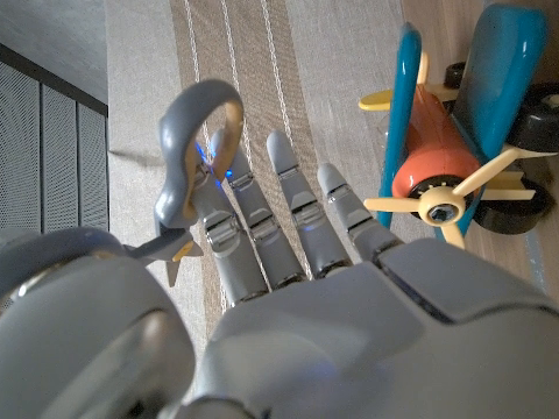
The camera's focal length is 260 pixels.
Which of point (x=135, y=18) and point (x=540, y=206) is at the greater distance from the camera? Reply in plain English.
Of point (x=135, y=18) and point (x=540, y=206), the one with the larger depth is point (x=135, y=18).

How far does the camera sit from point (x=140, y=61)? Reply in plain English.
The estimated depth of point (x=140, y=61) from the camera is 75.3cm.

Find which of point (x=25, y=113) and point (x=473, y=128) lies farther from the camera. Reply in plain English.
Of point (x=25, y=113) and point (x=473, y=128), the more distant from the viewpoint is point (x=25, y=113).

